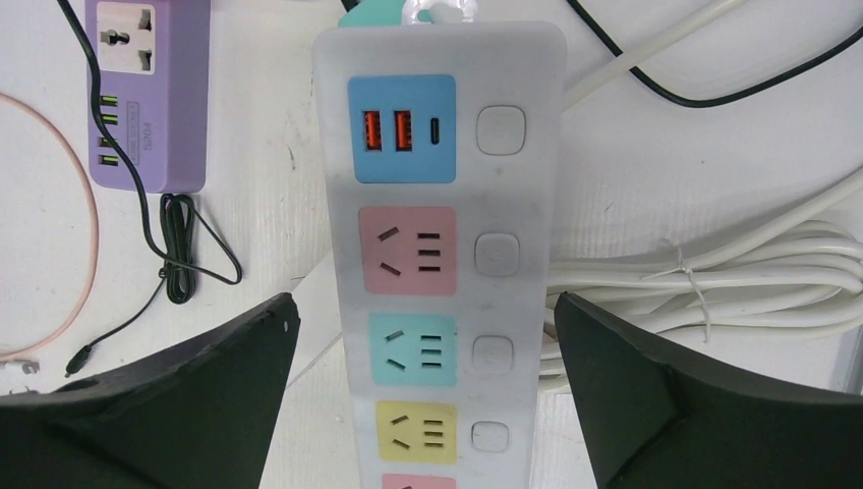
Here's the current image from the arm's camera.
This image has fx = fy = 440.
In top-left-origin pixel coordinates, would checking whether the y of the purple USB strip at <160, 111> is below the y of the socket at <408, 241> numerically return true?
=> Yes.
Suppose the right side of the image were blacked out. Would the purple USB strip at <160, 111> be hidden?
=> No.
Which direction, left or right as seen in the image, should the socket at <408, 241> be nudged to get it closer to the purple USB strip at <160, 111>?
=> Left.
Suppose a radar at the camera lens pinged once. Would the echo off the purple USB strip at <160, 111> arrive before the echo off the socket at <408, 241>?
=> No.
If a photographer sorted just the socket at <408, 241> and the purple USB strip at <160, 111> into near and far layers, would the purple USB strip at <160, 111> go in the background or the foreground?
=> The background.
